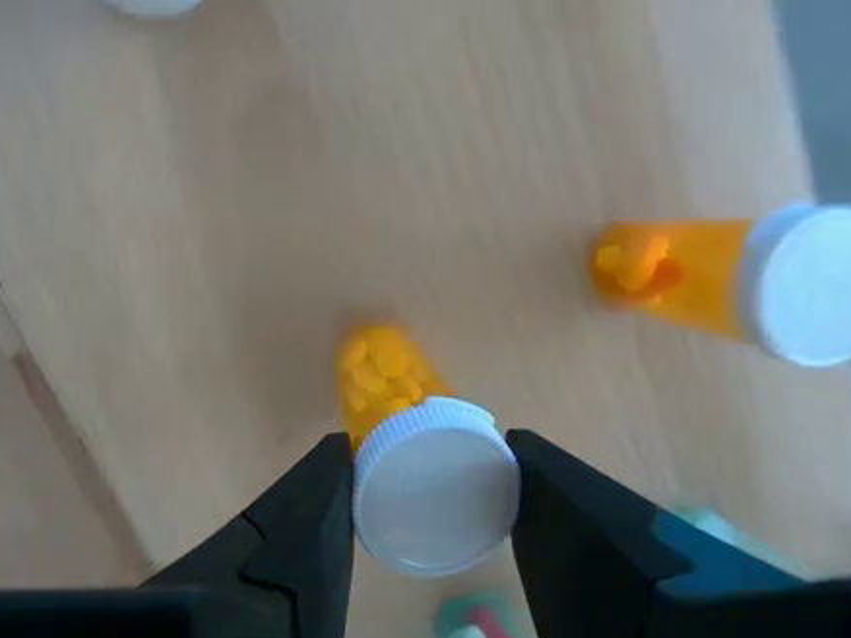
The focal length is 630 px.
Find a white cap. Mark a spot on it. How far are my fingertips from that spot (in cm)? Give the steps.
Where the fingertips would meet: at (437, 457), depth ~ 10.9 cm
White cap: at (435, 503), depth ~ 9.3 cm
Forward = object depth - fingertip depth = 9.3 - 10.9 = -1.6 cm
Right of the fingertips ~ -0.2 cm
Down from the fingertips ~ 0.4 cm
Total distance = sqrt(forward**2 + right**2 + down**2) = sqrt((-1.6)**2 + (-0.2)**2 + 0.4**2) = 1.7 cm
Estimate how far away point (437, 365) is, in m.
0.16
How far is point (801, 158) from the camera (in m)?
0.17
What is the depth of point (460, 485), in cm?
9.2
